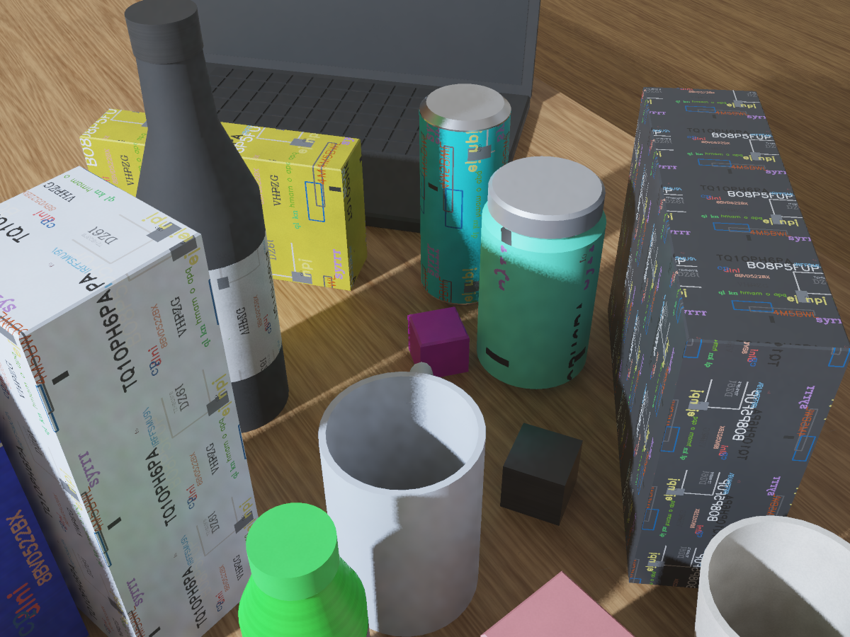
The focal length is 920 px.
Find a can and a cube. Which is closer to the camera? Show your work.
Can: pixel (457, 184), depth: about 53.5 cm
Cube: pixel (540, 473), depth: about 45.2 cm
Compare the depths: 45.2 < 53.5
Answer: cube
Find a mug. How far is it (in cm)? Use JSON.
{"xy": [411, 528], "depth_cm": 36.8}
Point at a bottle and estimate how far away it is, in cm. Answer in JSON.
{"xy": [209, 199], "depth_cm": 42.3}
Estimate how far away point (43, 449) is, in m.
0.321
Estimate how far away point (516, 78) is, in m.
0.790
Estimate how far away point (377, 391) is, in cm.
40.8
